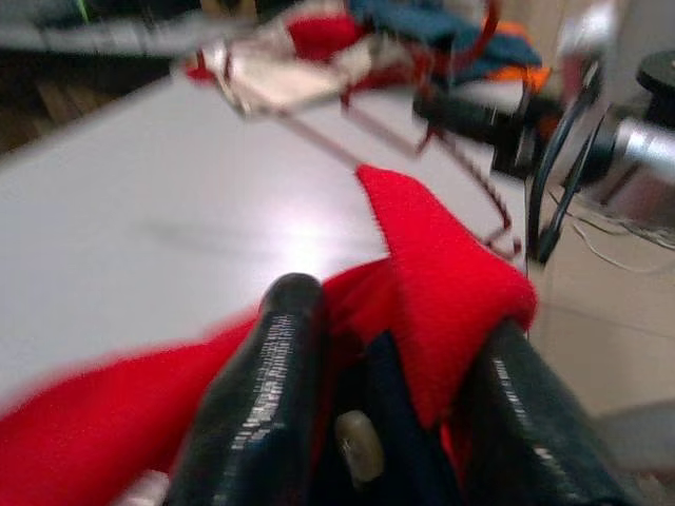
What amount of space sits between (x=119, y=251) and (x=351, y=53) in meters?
0.581

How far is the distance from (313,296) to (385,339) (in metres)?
0.015

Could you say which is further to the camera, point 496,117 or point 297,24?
point 297,24

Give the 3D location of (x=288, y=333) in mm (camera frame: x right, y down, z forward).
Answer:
(-8, 13, 67)

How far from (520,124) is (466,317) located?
264 millimetres

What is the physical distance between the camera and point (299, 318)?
70mm

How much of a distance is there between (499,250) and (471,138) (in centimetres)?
13.7

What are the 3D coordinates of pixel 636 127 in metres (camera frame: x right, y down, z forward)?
(0.197, -0.083, 0.285)

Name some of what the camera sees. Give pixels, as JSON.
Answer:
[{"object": "red cloth", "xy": [444, 264]}]

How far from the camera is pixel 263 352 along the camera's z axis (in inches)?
2.50

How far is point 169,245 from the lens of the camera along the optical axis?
44.0cm

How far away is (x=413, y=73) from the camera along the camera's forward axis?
0.770 metres

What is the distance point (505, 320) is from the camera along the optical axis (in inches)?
2.50

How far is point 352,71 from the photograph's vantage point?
0.774 m

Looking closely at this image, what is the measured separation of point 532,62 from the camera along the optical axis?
2.636 feet

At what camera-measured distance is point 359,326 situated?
0.089 meters

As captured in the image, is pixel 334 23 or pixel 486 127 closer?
pixel 486 127

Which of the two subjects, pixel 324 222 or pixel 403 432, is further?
pixel 324 222
